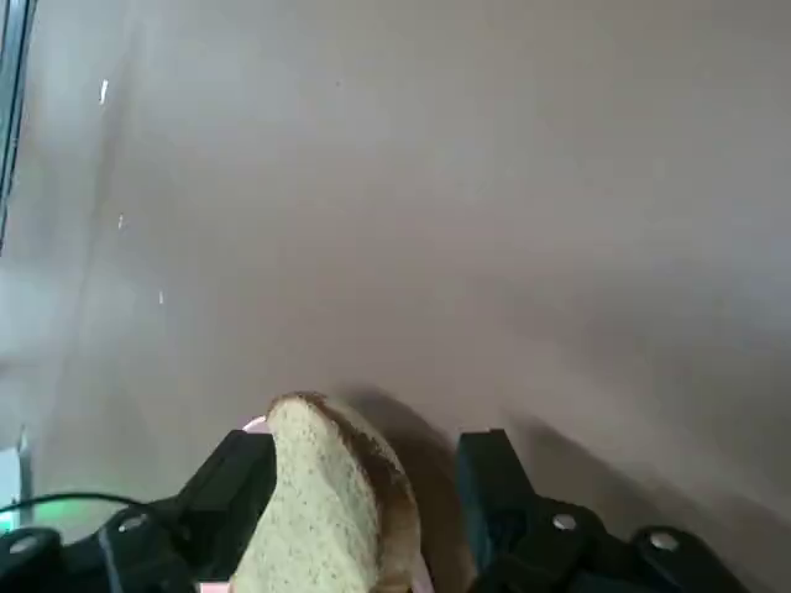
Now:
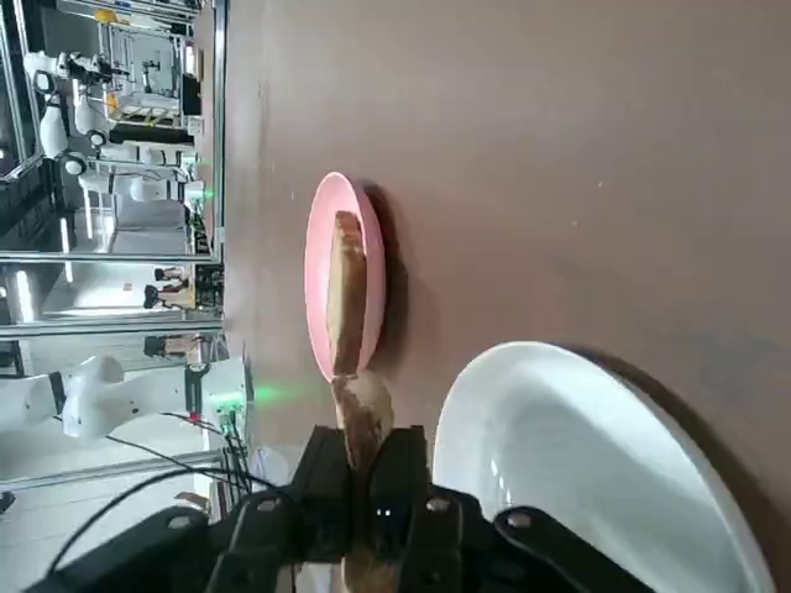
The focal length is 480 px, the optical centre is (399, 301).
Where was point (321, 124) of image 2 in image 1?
[254, 247]
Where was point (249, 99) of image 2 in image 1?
[79, 97]
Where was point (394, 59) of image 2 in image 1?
[511, 282]
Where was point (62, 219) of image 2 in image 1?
out of view
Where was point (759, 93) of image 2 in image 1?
out of view
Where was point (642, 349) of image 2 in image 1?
out of view
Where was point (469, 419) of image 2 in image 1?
out of view
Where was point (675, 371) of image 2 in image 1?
out of view
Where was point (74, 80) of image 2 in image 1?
out of view
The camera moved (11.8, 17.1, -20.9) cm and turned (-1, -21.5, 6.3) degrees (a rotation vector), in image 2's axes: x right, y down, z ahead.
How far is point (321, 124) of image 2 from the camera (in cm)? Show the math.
Match in image 1: (254, 247)
Lens distortion: small
Corrected for the turn = (254, 247) rotated by (1, 21.5, -6.3) degrees = (433, 247)
Parallax in y = 247 − 124 = 123 px
Pixels from centre = 247 − 301 = -54 px
Depth = (focal length × move down − pixels from centre × move ahead) ÷ parallax = (480 × 17.1 − (-54) × (-20.9)) ÷ 123 = (8208 − 1128.6) ÷ 123 = 7079.4 ÷ 123 = 57.6 cm
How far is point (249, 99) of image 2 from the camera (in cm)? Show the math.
Match in image 1: (79, 97)
Lens distortion: small
Corrected for the turn = (79, 97) rotated by (1, 21.5, -6.3) degrees = (277, 142)
Parallax in y = 142 − 99 = 43 px
Pixels from centre = 142 − 301 = -159 px
Depth = (focal length × move down − pixels from centre × move ahead) ÷ parallax = (480 × 17.1 − (-159) × (-20.9)) ÷ 43 = (8208 − 3323.1) ÷ 43 = 4884.9 ÷ 43 = 113.6 cm
